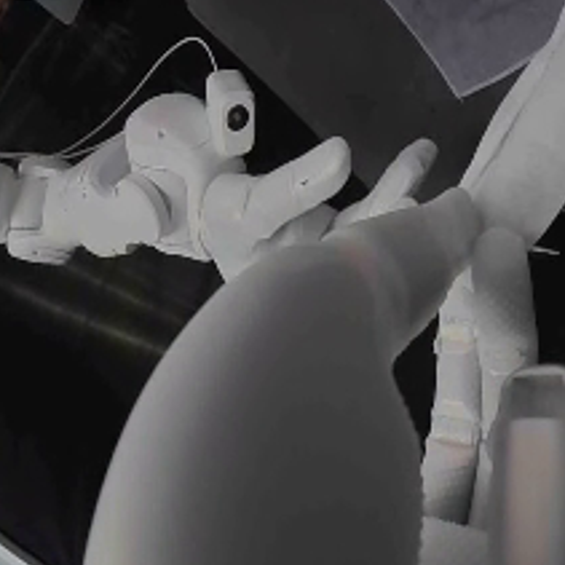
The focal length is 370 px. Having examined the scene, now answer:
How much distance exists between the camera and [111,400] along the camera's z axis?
1.09m

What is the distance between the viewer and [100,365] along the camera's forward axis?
3.491 feet

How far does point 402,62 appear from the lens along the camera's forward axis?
382 mm

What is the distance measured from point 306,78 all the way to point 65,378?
38.59 inches

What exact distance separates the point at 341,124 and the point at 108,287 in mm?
766

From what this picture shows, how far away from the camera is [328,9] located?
0.40 m

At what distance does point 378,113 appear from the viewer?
1.629 ft

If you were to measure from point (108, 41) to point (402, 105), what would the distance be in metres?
1.04

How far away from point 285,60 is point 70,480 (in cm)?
120.6

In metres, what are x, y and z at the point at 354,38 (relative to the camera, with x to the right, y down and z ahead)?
(0.075, -0.242, 0.413)

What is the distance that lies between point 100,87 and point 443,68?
1078 mm

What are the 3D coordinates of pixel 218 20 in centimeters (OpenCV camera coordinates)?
(-13.2, -37.1, 61.0)

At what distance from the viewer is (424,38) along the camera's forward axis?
326 mm

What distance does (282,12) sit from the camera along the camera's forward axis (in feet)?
1.55

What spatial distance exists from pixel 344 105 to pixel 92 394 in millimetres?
992

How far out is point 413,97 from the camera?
0.41 meters

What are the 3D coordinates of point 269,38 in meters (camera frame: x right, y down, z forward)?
(-0.036, -0.310, 0.552)

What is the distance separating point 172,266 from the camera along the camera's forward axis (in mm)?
1061
